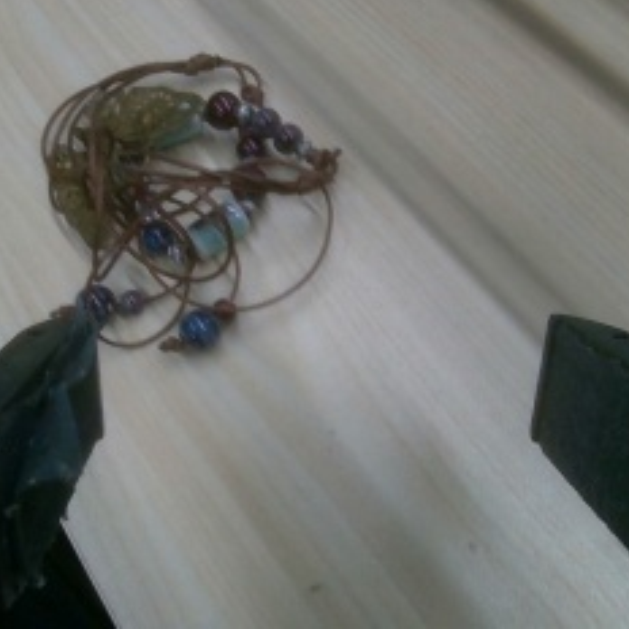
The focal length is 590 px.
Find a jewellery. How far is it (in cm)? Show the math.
Location: (161, 212)
Opposite edges: (77, 231), (335, 166)
Span in the image = √((335 - 77)² + (231 - 166)²) = 266 px
Actual span ≈ 7.0 cm
Distance = focal length × actual span / span in the image = 590 × 7.0 / 266 = 15.5 cm
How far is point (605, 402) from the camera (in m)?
0.079
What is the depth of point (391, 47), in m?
0.175
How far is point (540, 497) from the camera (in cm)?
12.7
